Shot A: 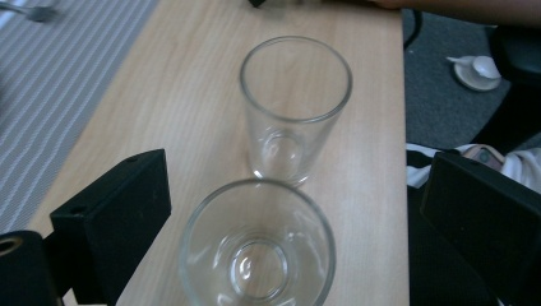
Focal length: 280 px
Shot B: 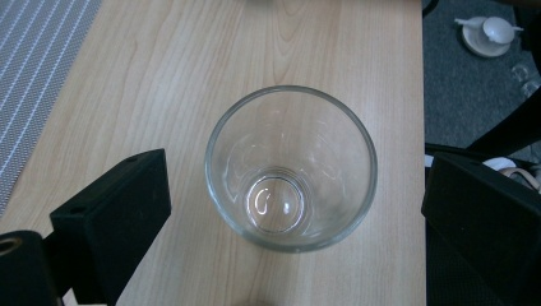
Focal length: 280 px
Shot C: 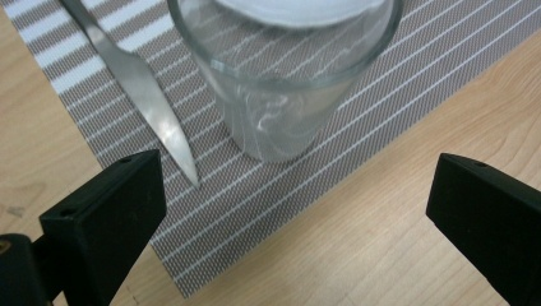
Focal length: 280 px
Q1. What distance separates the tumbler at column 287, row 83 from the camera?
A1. 0.070 m

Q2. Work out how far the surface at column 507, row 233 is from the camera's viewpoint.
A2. 0.067 m

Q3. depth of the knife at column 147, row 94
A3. 0.180 m

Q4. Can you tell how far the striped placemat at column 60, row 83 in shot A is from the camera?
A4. 0.279 m

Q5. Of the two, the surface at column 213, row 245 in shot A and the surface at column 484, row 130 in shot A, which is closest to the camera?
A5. the surface at column 213, row 245 in shot A

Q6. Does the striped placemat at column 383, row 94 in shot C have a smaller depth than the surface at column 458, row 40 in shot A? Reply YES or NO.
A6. YES

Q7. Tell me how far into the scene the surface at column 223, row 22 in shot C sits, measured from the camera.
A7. 0.192 m

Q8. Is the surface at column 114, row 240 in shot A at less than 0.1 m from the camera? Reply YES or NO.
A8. YES

